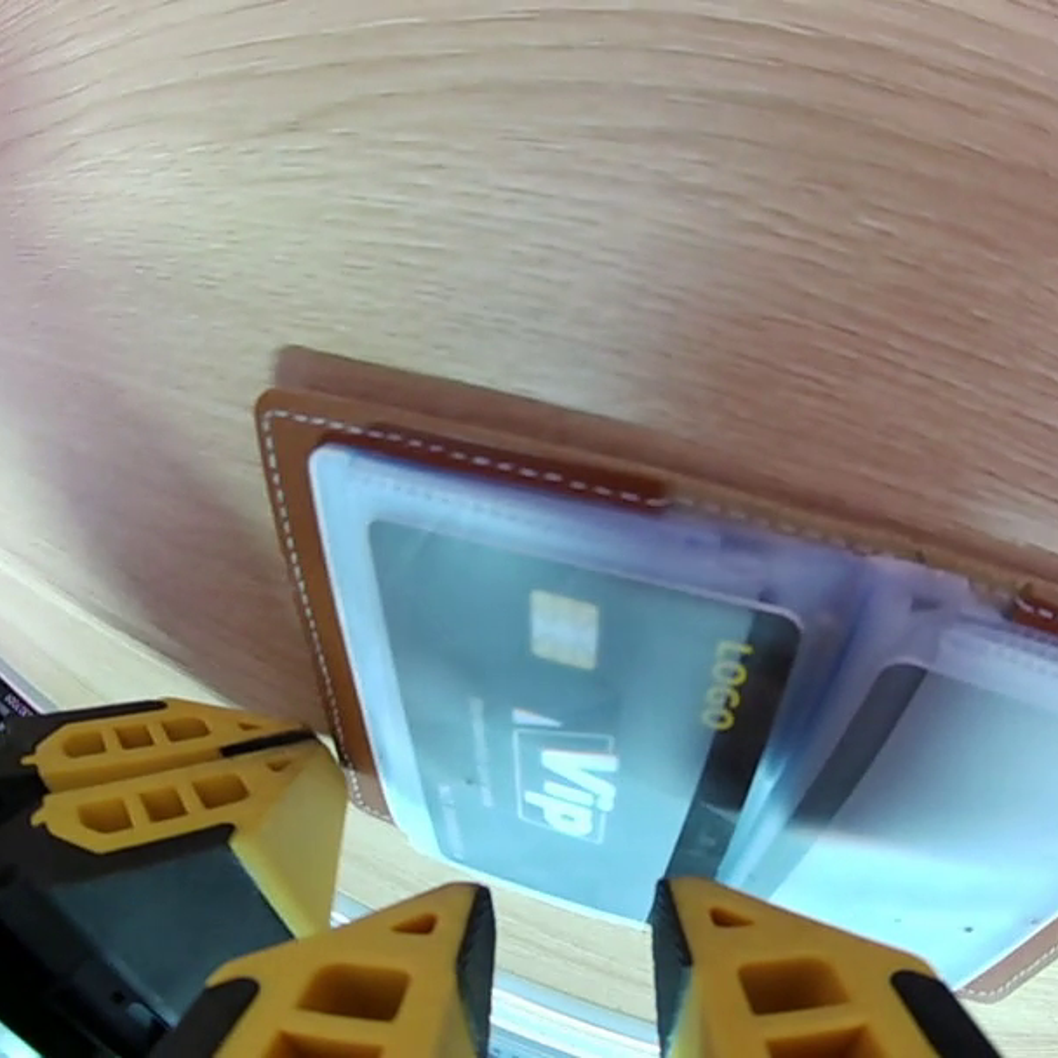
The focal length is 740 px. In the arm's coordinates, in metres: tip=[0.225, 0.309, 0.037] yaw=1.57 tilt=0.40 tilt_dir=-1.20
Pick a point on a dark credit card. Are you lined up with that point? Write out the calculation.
Dark credit card: pixel (590, 710)
Where the gripper would land: (627, 797)
Error right in the picture ≈ -0.007 m
Error up in the picture ≈ 0.017 m
Picture right, in the arm's axes = (cos(yaw), sin(yaw)) = (cos(1.57), sin(1.57)) = (0.001, 1.000)
Picture up, in the arm's axes = (-sin(yaw), cos(yaw)) = (-1.000, 0.001)
Move = error right · picture right + error up · picture up = -0.007 · (0.001, 1.000) + 0.017 · (-1.000, 0.001) = (-0.017, -0.007) m
New position = tip + move = (0.225, 0.309) + (-0.017, -0.007) = (0.208, 0.302) m
Distance to move = √((-0.017)² + (-0.007)²) = 0.018 m
Lined up (within 0.02 m)? 0.018 < 0.02, so yes
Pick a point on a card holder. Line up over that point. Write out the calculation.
Card holder: pixel (498, 439)
Where the gripper would land: (627, 797)
Error right in the picture ≈ -0.022 m
Error up in the picture ≈ 0.050 m
Picture right, in the arm's axes = (cos(yaw), sin(yaw)) = (cos(1.57), sin(1.57)) = (0.001, 1.000)
Picture up, in the arm's axes = (-sin(yaw), cos(yaw)) = (-1.000, 0.001)
Move = error right · picture right + error up · picture up = -0.022 · (0.001, 1.000) + 0.050 · (-1.000, 0.001) = (-0.050, -0.022) m
New position = tip + move = (0.225, 0.309) + (-0.050, -0.022) = (0.175, 0.287) m
Distance to move = √((-0.050)² + (-0.022)²) = 0.055 m
Already lined up (within 0.02 m)? 0.055 ≥ 0.02, so no
